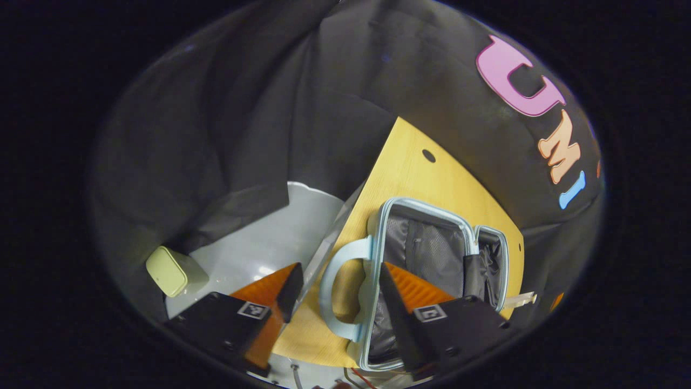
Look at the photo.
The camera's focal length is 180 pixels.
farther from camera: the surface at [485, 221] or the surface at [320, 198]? the surface at [320, 198]
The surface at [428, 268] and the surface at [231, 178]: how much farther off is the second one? 13.0 inches
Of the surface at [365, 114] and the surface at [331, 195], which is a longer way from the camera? the surface at [331, 195]
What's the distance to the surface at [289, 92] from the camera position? 18.3 inches
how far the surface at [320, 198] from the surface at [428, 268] 36.8 inches
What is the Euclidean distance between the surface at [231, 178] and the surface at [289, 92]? 16.5 inches
